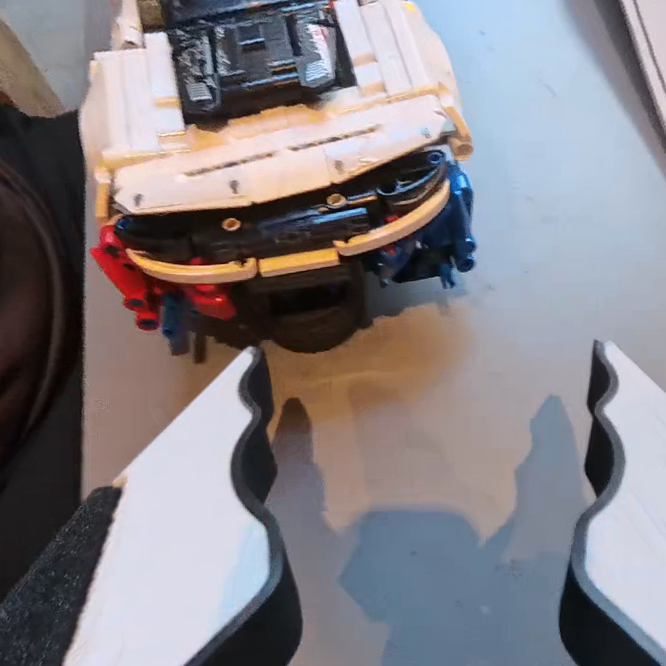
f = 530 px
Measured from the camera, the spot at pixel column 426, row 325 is 8.4 in away.
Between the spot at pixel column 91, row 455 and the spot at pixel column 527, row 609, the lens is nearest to the spot at pixel column 527, row 609.
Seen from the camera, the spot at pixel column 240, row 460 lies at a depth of 3.8 in.
